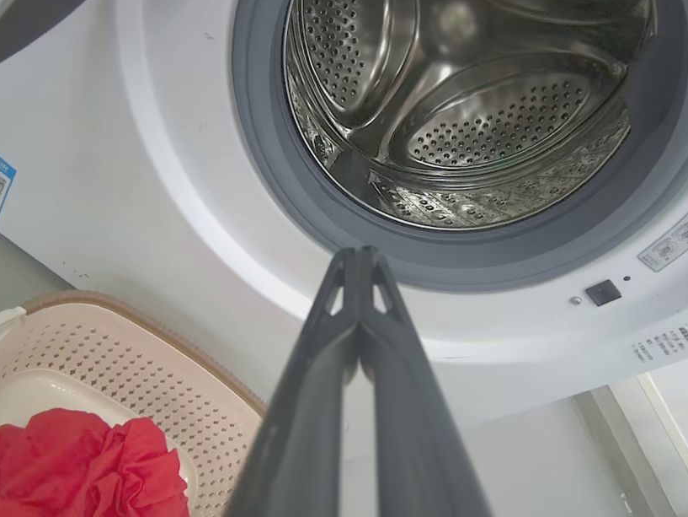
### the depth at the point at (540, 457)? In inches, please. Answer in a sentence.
The distance between the lens and the point at (540, 457) is 44.2 in.

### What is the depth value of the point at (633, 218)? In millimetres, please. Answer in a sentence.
The distance between the lens and the point at (633, 218) is 305 mm.

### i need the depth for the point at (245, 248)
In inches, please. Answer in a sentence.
Measured from the camera, the point at (245, 248) is 16.6 in away.

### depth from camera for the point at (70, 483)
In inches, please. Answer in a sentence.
Relative to the camera, the point at (70, 483) sits at a depth of 14.6 in.

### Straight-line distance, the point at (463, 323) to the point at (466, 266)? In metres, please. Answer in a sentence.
The point at (463, 323) and the point at (466, 266) sit about 0.070 m from each other.

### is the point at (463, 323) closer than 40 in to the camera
Yes

